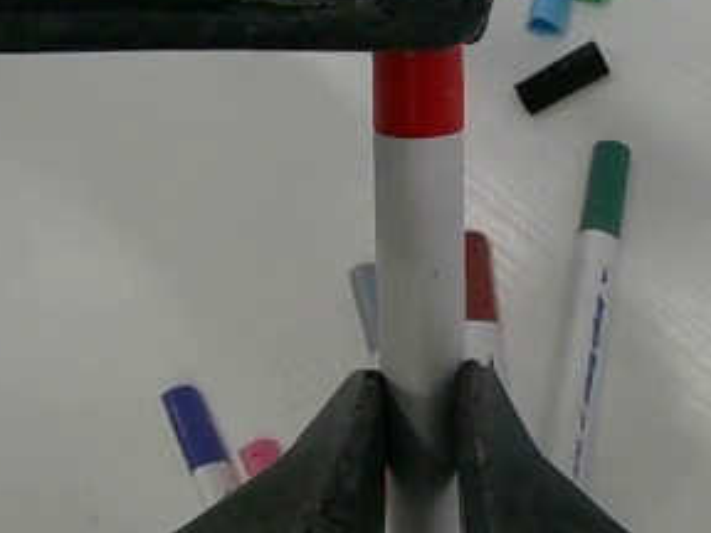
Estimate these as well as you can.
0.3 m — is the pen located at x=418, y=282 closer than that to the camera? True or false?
True.
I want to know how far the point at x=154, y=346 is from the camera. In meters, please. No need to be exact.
0.35 m.
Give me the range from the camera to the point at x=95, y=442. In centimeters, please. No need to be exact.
35 cm.
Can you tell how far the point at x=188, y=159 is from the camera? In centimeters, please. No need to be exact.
37 cm.
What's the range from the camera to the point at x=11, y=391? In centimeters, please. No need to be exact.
37 cm.
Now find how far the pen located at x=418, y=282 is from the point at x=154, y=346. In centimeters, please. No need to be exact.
23 cm.
